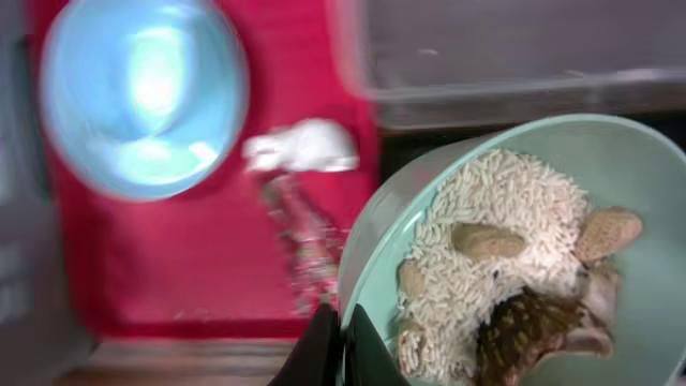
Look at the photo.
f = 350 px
Checking: how far is point (364, 40) from my camera right now? Tell me briefly.
Approximately 28.9 cm.
Estimate the camera's range to the mint bowl near (643, 322). Tell me briefly.
The camera is 11.5 cm from the mint bowl near (643, 322).
how far away is point (436, 107) from the mint bowl near (643, 322)
Tell me briefly.
Around 20.6 cm, point to point.
What's the distance to point (108, 352) from the camera position? Tell me briefly.
Point (108, 352) sits about 34.5 cm away.
Between point (64, 135) and point (364, 40), how far is it? Tell me briefly.
That's roughly 28.3 cm.
How far from the camera would you say point (436, 107) is? Tell me briefly.
The depth is 28.6 cm.
